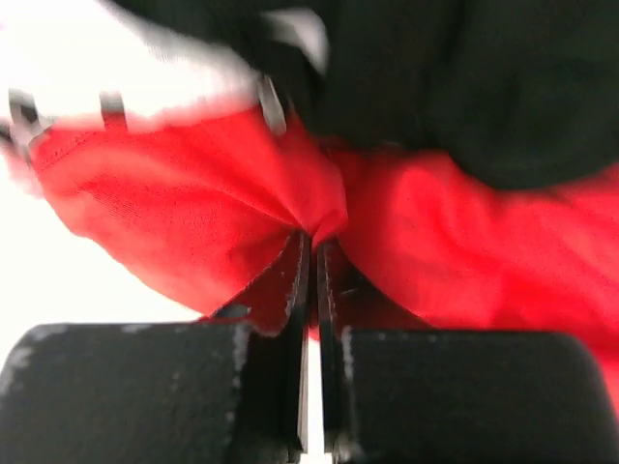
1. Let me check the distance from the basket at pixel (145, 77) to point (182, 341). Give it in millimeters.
127 mm
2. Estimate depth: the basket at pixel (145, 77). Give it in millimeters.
134 mm
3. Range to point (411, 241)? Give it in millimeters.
163 mm
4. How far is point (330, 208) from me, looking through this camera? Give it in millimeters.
152 mm
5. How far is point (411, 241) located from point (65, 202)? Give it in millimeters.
148 mm
